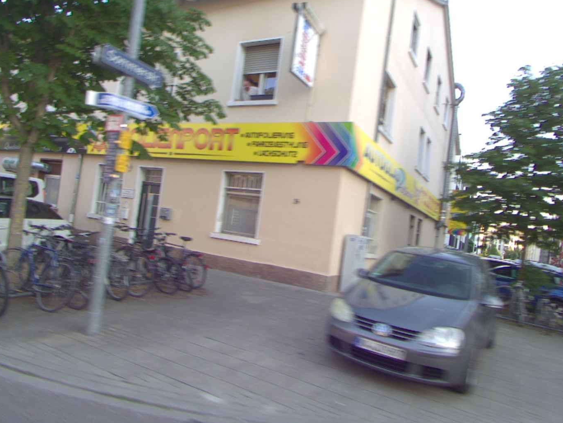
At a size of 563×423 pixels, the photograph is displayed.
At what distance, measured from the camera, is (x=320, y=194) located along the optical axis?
9951 mm

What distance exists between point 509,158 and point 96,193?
42.6 feet

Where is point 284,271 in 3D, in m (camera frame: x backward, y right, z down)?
(-10.15, 0.08, 1.45)

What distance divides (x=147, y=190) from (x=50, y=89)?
6.17 meters

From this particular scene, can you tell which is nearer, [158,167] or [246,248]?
[246,248]

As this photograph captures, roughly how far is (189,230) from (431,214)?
40.4ft

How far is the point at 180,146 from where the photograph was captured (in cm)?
1225

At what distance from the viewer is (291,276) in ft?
32.9

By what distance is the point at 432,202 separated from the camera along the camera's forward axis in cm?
1933

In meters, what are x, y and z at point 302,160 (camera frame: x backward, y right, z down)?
(-10.18, 0.53, -1.21)

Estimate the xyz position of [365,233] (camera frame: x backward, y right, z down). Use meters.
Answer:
(-12.29, 2.58, 0.66)

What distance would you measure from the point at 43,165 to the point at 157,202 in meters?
6.10

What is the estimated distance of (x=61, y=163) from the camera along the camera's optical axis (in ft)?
50.2

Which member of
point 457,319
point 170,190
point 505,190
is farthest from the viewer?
point 170,190

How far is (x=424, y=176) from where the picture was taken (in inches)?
697

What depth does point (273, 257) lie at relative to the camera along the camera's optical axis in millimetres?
10408

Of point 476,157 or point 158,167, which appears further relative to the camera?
point 158,167

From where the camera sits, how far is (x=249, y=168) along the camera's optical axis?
11.1 metres

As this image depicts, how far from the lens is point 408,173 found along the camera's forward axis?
15234 mm

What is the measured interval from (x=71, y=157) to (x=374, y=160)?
35.4ft

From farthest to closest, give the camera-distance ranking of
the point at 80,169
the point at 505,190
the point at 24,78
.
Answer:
the point at 80,169 → the point at 505,190 → the point at 24,78

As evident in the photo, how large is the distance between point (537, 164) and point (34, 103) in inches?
457

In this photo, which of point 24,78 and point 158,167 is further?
point 158,167
